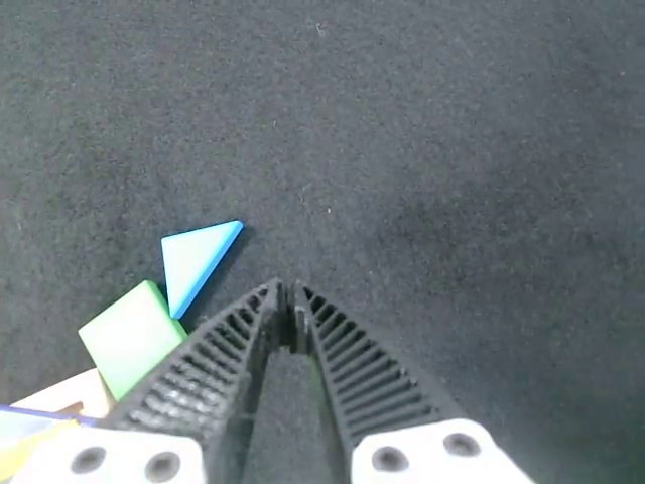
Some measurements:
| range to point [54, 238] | 209 mm |
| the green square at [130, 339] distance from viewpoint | 184 mm |
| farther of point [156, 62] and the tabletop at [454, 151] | point [156, 62] |
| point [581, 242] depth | 177 mm |
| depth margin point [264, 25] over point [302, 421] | 40 mm |
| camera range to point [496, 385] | 170 mm |
